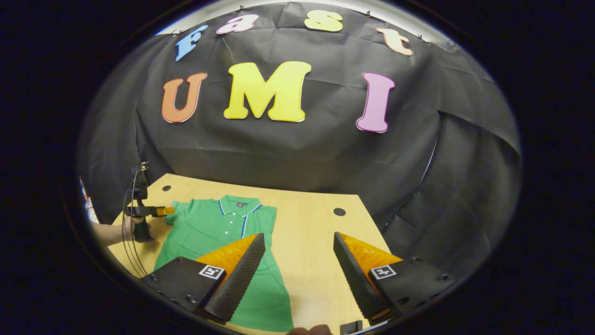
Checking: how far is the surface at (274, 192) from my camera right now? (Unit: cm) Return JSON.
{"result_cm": 68.4}
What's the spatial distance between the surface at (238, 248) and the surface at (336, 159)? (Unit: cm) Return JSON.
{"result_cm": 58.8}
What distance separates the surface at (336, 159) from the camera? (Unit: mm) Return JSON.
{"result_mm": 634}
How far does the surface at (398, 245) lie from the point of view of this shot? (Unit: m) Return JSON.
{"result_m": 0.694}
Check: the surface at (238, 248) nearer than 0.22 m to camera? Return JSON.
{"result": true}
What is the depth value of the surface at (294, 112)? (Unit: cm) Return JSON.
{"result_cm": 55.5}
